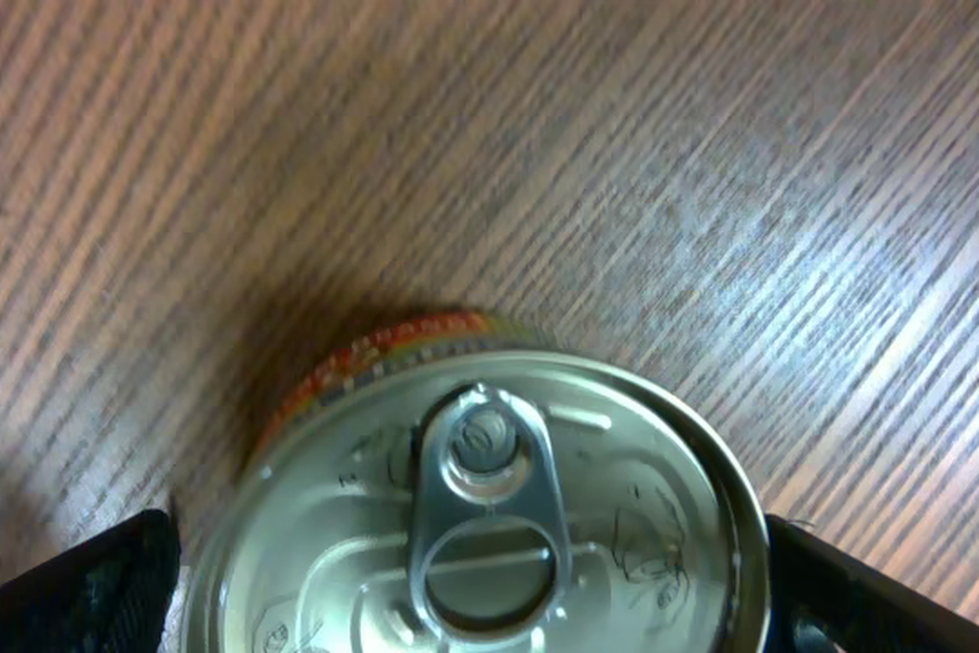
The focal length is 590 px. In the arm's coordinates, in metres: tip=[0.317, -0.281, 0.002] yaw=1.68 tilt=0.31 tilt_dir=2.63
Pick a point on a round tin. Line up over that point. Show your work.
Round tin: pixel (608, 554)
Going straight down, the gripper lands at: (459, 540)
Gap right in the picture ≈ 0.017 m
Gap up in the picture ≈ 0.007 m (measured in the arm's xy plane; from this camera angle, the point appears below the landing spot)
Picture right, in the arm's axes = (cos(yaw), sin(yaw)) = (cos(1.68), sin(1.68)) = (-0.109, 0.994)
Picture up, in the arm's axes = (-sin(yaw), cos(yaw)) = (-0.994, -0.109)
Move = gap right * picture right + gap up * picture up = 0.017 * (-0.109, 0.994) + 0.007 * (-0.994, -0.109) = (-0.009, 0.016) m
New position = tip + move = (0.317, -0.281) + (-0.009, 0.016) = (0.308, -0.265) m
Distance to move = sqrt((-0.009)^2 + 0.016^2) = 0.018 m
Lined up before the move (within 0.02 m)? 0.018 < 0.02, so yes
